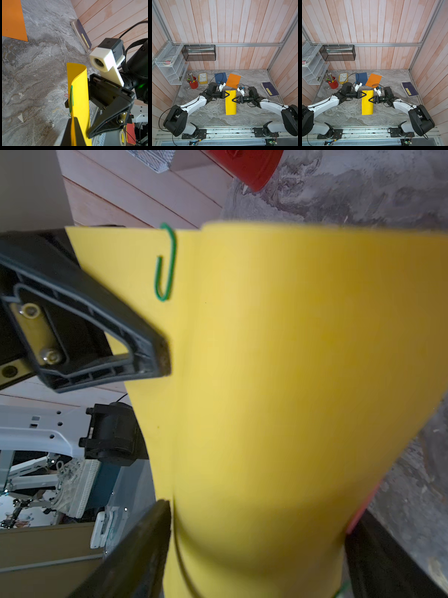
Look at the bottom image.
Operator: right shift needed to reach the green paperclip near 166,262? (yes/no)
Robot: No
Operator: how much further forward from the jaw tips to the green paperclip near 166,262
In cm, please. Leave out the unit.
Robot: 1.6
